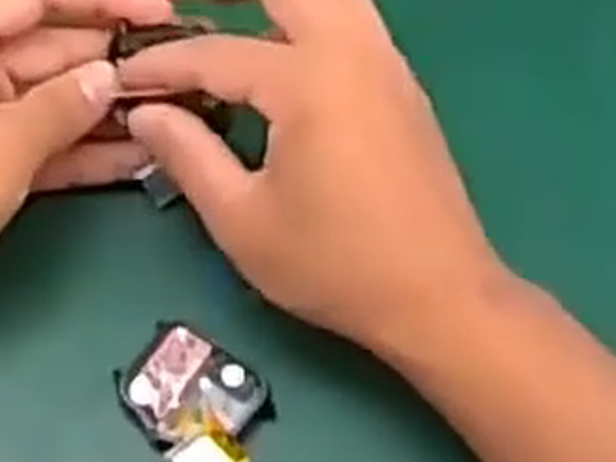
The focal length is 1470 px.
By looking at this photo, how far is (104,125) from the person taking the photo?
489 mm

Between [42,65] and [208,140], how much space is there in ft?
0.214

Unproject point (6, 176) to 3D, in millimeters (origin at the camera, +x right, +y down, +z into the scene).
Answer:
(-95, -17, 461)

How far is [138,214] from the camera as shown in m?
0.512

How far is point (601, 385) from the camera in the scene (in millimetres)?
426

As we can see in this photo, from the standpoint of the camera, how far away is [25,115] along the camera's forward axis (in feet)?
1.533

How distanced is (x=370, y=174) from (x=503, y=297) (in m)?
0.054

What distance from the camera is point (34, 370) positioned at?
489mm

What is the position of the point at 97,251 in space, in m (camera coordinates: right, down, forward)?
(-0.073, 0.007, 0.507)

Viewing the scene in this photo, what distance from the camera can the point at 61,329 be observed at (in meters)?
0.497

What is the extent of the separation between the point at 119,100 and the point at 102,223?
4.9cm

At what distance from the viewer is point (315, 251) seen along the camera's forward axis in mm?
431

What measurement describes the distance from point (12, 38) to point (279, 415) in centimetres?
15.0

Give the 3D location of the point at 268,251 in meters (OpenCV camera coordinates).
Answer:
(-0.012, 0.006, 0.439)

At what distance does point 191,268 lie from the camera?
19.92 inches

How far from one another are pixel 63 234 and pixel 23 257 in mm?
16

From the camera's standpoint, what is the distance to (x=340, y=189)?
43.1cm

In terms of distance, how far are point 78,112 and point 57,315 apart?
71mm
